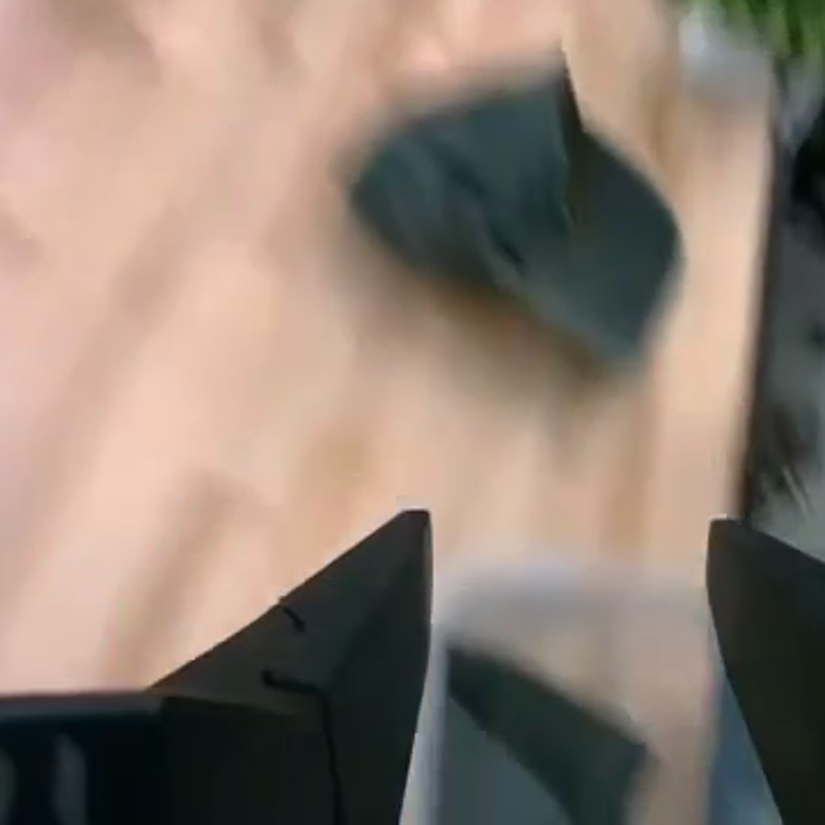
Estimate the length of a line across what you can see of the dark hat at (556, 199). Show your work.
Real size: about 19.7 cm
Endpoints: (402, 124), (676, 258)
Apparent size = sqrt((676 - 402)^2 + (258 - 124)^2) = 305 px
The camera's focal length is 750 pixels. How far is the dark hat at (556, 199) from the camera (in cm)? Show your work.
Distance = focal length * real size / apparent size = 750 * 19.7 / 305 = 48.4 cm
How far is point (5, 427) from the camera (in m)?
0.349
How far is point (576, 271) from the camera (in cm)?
47.0
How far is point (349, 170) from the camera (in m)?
0.472
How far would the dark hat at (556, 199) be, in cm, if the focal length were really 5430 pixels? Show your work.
Distance = focal length * real size / apparent size = 5430 * 19.7 / 305 = 350.7 cm
